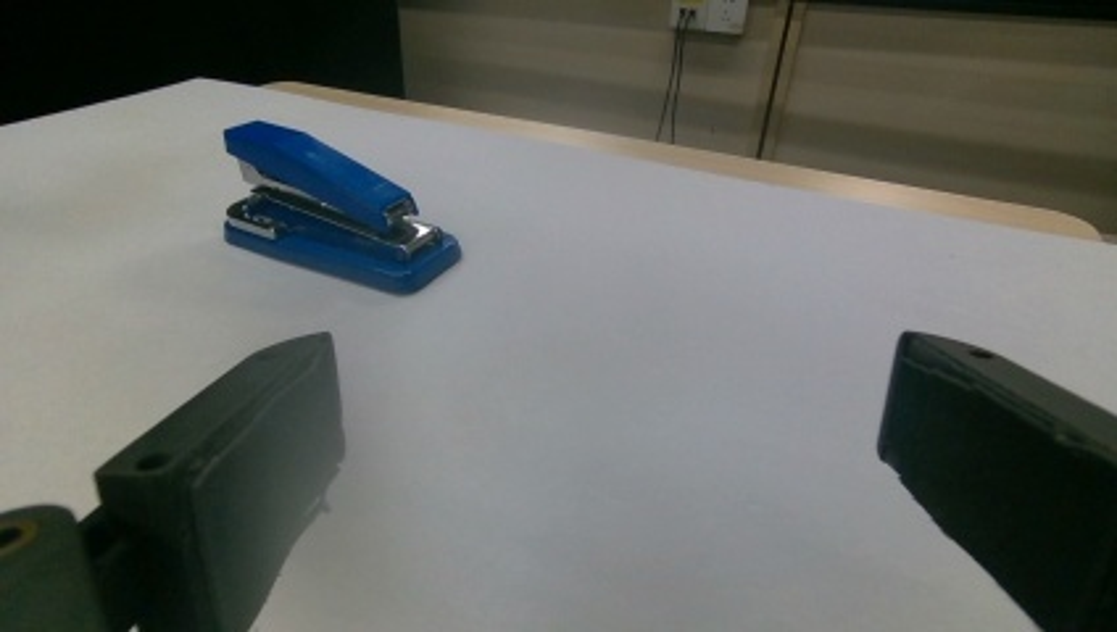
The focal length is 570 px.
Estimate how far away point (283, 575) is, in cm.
15.9
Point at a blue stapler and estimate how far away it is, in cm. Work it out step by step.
Position in the image: (322, 217)
Opposite edges: (320, 268), (352, 160)
Size in the image = √((352 − 320)² + (268 − 160)²) = 113 px
Real size ≈ 5.7 cm
Distance = focal length × real size / size in the image = 570 × 5.7 / 113 = 28.8 cm
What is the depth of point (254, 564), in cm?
6.7
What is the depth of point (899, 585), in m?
0.16
